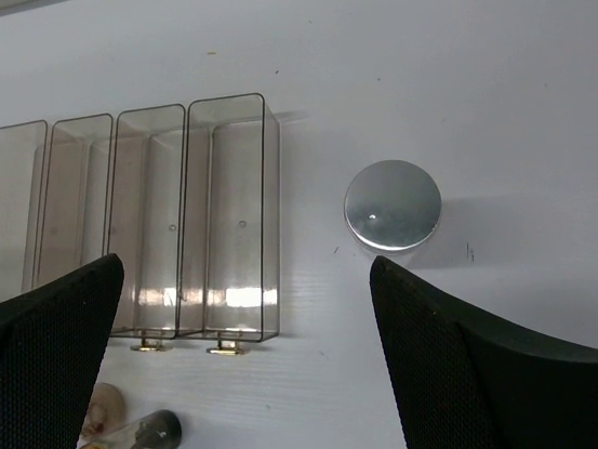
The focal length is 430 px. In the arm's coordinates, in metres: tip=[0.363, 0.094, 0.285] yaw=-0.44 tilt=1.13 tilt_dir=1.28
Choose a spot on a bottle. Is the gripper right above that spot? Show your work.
Bottle: pixel (140, 445)
Going straight down, the gripper lands at: (342, 294)
Gap right in the image ≈ -0.164 m
Gap up in the image ≈ -0.125 m
Image right, in the arm's axes = (cos(yaw), sin(yaw)) = (cos(-0.44), sin(-0.44)) = (0.905, -0.426)
Image up, in the arm's axes = (-sin(yaw), cos(yaw)) = (0.426, 0.905)
Move = gap right × image right + gap up × image up = -0.164 × (0.905, -0.426) + (-0.125) × (0.426, 0.905) = (-0.202, -0.043) m
Goal = tip + move = (0.363, 0.094) + (-0.202, -0.043) = (0.161, 0.051) m
Distance to move = √((-0.202)² + (-0.043)²) = 0.207 m
Lined up (within 0.02 m)? 0.207 ≥ 0.02, so no
